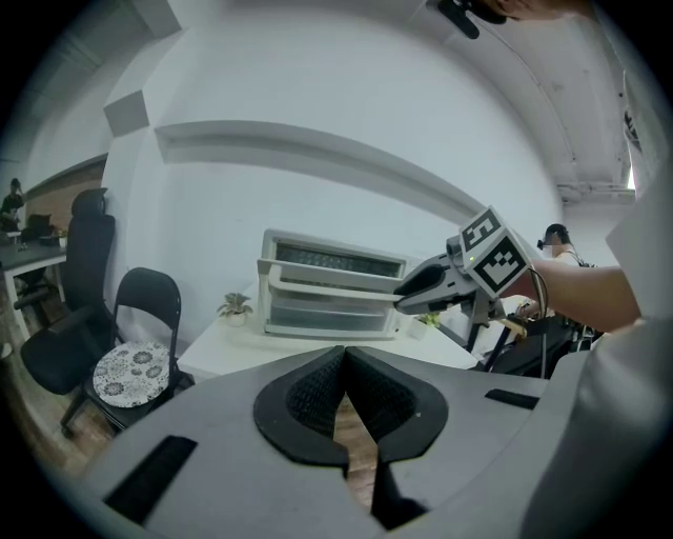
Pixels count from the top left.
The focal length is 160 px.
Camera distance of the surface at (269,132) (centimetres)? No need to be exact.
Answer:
57cm or so.
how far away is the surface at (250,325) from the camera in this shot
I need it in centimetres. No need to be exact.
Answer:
I'd estimate 41cm.
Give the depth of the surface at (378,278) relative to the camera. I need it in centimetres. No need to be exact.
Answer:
It's roughly 27cm from the lens.
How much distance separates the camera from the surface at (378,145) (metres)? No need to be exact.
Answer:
Estimated at 0.61m.
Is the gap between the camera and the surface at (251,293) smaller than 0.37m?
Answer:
No.
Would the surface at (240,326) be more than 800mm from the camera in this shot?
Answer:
No.
